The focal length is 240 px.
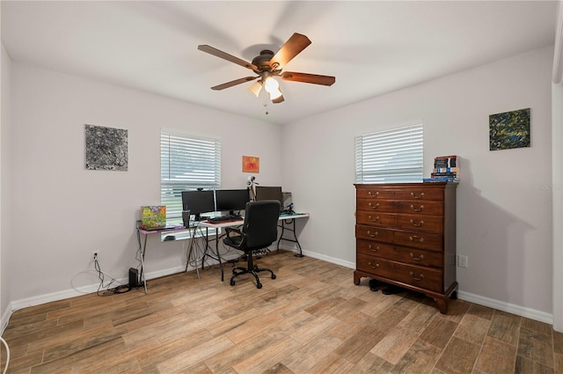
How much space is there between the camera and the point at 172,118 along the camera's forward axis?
3564mm

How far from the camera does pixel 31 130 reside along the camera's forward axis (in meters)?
2.58

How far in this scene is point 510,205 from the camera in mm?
2438

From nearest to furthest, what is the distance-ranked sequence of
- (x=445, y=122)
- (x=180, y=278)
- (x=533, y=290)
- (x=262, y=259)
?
(x=533, y=290) → (x=445, y=122) → (x=180, y=278) → (x=262, y=259)

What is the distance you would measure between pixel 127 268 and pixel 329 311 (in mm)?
2575

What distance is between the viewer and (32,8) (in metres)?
1.77

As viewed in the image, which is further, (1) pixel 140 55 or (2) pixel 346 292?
(2) pixel 346 292

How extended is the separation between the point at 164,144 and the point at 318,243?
9.62 feet

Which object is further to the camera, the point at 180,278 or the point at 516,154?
the point at 180,278

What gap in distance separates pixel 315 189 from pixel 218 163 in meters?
1.74

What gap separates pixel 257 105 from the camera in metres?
3.81

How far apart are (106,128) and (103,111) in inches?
8.5

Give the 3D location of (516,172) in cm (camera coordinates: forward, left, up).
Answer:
(240, -232, 14)

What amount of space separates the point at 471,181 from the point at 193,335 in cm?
317

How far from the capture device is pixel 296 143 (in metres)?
4.70

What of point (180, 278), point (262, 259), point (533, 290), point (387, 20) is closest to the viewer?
point (387, 20)

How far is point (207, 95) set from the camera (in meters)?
3.41

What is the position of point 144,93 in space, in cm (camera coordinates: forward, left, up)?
(330, 186, 126)

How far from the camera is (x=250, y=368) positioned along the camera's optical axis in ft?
5.52

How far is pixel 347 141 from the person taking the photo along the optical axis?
12.6ft

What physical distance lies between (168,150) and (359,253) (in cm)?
301

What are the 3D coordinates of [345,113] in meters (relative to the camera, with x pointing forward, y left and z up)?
(3.88, -1.02, 1.18)

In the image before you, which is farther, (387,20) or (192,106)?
(192,106)
